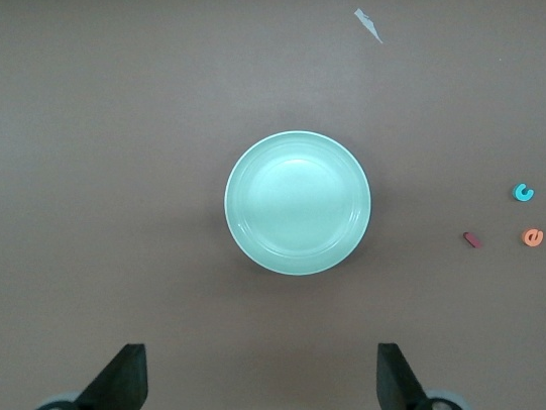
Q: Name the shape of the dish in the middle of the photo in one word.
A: Round
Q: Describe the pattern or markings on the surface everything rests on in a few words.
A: Plain, with no bold pattern
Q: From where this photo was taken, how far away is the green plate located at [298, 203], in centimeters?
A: About 54.7 cm.
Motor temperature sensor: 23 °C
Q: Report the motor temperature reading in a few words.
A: 23 °C
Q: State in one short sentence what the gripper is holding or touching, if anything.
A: The gripper isn't holding or touching anything.
